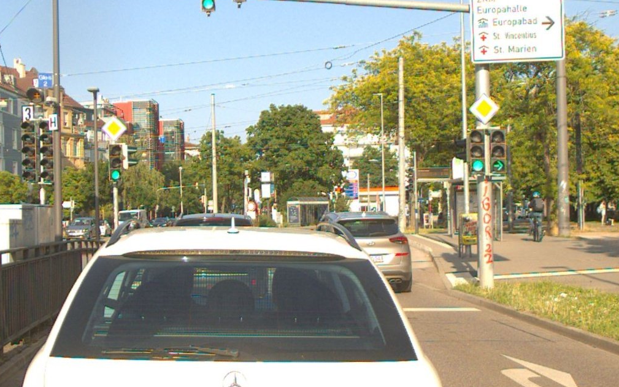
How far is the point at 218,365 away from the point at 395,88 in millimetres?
64937

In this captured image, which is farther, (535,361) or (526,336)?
(526,336)

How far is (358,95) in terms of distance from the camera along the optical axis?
7002cm

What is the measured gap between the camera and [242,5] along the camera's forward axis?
1903 centimetres

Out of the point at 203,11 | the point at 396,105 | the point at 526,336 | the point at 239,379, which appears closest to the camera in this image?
the point at 239,379

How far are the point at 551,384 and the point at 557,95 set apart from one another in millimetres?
36779

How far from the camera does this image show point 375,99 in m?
68.7

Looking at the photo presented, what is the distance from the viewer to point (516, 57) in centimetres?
1941

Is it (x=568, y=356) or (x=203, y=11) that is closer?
(x=568, y=356)

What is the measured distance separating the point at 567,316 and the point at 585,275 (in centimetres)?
852

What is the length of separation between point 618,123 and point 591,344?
190 feet

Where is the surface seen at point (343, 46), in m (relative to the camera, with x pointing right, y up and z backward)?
(1.03, 4.25, -30.44)

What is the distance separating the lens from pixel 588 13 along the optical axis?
174 ft

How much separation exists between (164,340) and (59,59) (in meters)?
10.8

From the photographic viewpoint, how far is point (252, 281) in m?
3.70

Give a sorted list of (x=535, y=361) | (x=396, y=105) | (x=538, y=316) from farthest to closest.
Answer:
(x=396, y=105) → (x=538, y=316) → (x=535, y=361)

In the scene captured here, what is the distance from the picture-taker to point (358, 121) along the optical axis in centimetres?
6970

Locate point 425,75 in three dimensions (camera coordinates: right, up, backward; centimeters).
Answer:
(804, 782, -6996)

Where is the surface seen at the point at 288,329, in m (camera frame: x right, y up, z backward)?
(-0.08, -0.47, -3.61)

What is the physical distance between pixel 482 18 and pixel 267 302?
16.4 m

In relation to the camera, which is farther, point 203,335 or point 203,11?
point 203,11

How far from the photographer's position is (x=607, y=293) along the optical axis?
16.9 m

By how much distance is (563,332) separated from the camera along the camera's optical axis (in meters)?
13.7
